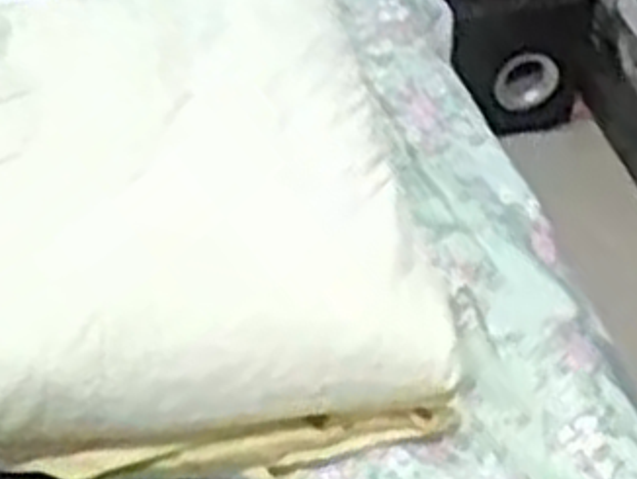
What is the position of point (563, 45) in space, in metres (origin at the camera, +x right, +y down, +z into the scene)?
(0.271, -0.213, 1.688)

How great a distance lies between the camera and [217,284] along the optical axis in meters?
0.70

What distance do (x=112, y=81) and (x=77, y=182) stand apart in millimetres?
64

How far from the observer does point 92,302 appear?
678 millimetres

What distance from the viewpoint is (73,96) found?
73.1 centimetres

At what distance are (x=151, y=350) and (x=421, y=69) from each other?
302mm

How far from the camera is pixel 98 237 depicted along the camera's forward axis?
685mm

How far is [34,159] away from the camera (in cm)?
70.8

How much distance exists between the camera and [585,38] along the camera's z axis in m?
1.69

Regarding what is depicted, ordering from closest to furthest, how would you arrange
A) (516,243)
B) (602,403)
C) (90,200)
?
1. (90,200)
2. (602,403)
3. (516,243)

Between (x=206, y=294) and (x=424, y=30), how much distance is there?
11.87 inches

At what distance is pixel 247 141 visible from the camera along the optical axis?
0.74 meters

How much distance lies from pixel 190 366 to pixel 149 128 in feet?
0.38

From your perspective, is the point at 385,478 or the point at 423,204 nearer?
the point at 385,478

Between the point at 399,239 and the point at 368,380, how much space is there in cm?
7.2

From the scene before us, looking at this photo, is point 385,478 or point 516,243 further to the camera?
point 516,243

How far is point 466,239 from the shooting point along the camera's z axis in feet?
2.75

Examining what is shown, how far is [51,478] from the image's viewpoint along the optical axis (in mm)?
704

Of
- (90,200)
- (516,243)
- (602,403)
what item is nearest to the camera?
(90,200)

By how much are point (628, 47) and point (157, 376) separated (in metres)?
1.11

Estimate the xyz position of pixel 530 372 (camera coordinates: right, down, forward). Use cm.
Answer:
(10.8, 6.8, 77.6)

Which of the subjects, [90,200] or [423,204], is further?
[423,204]

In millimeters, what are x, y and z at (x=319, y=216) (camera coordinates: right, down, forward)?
(0, -11, 733)
